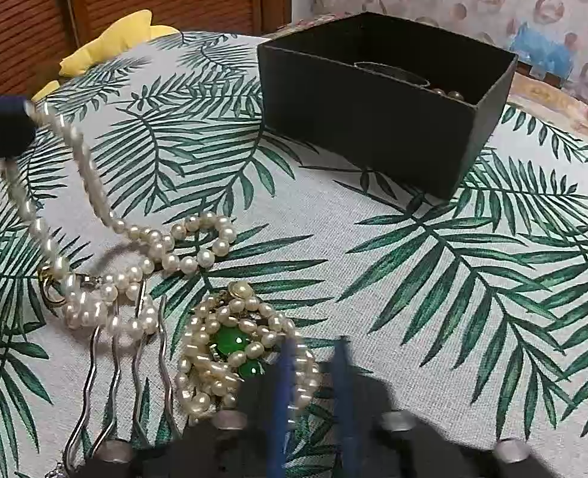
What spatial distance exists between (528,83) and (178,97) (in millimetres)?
1237

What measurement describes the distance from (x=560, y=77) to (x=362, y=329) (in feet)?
6.399

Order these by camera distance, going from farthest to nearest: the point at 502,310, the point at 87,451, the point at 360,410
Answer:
the point at 502,310 → the point at 87,451 → the point at 360,410

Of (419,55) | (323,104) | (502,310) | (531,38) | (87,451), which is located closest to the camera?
(87,451)

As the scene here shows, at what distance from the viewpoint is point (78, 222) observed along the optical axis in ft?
0.607

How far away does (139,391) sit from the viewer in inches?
4.77

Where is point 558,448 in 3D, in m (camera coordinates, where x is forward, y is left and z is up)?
(0.094, -0.097, -0.076)

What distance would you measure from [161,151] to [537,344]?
0.235 metres

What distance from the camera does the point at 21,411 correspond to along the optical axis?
111mm

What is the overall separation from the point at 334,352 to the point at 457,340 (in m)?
0.050

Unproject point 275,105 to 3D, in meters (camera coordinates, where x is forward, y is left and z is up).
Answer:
(0.216, 0.012, 0.081)

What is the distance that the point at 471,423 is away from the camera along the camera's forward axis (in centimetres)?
10.7

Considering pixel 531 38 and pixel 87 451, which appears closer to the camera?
pixel 87 451

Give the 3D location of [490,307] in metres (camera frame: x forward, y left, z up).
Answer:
(0.138, -0.083, -0.028)

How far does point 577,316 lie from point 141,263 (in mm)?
205

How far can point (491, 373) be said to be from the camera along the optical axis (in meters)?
0.119

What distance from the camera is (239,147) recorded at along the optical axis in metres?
0.222

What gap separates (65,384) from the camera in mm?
122

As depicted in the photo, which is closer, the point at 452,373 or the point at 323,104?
the point at 452,373

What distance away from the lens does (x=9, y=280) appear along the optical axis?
15.9cm

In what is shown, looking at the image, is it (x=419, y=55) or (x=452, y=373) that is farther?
(x=419, y=55)

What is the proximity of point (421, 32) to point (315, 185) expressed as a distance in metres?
0.161

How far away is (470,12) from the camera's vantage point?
4.997 ft
